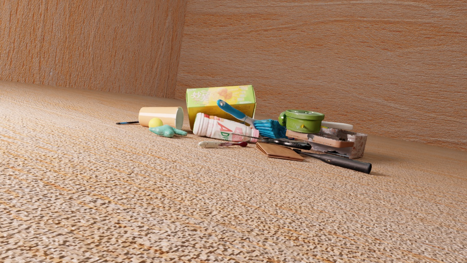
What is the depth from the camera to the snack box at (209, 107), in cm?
108.1
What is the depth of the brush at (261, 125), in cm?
105.2
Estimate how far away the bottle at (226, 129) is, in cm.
101.7
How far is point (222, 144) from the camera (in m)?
0.87
